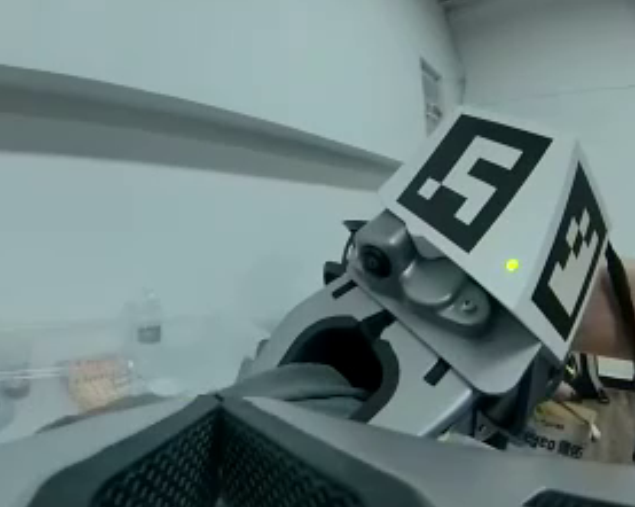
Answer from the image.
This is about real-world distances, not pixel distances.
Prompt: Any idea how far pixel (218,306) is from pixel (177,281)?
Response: 189 millimetres

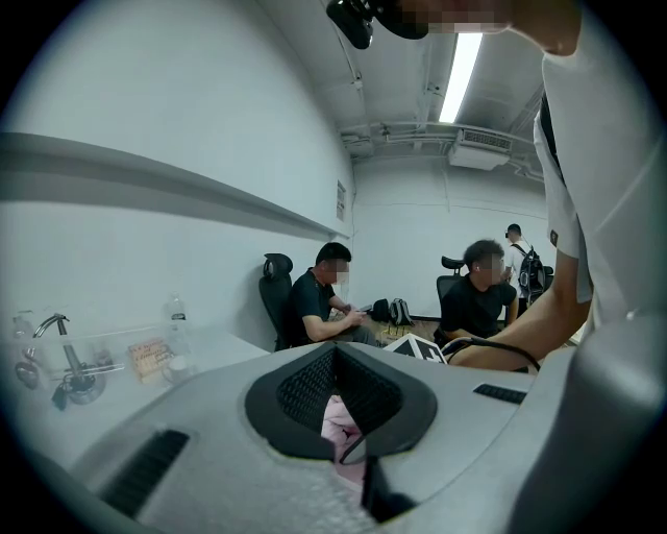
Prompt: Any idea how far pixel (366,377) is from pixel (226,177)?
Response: 882 millimetres

